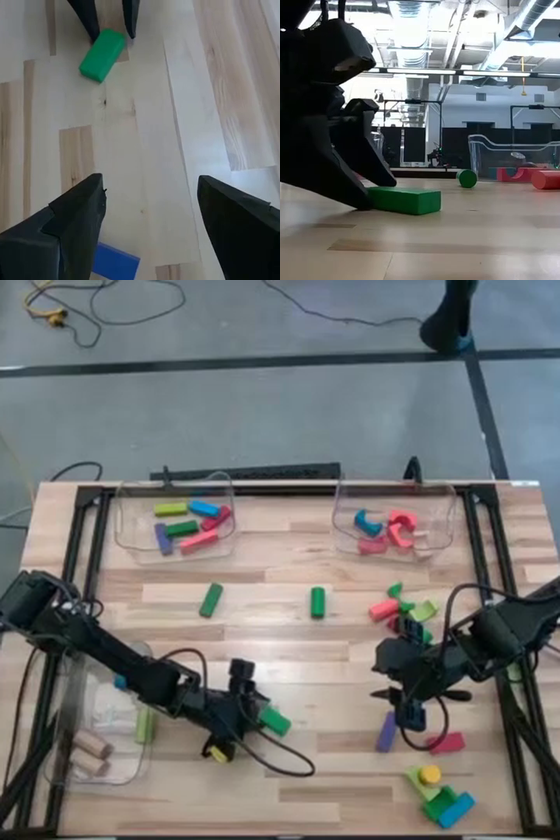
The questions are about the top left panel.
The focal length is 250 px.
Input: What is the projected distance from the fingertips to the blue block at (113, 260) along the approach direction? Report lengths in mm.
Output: 82
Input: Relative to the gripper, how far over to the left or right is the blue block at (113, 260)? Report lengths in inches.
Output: left 1.0
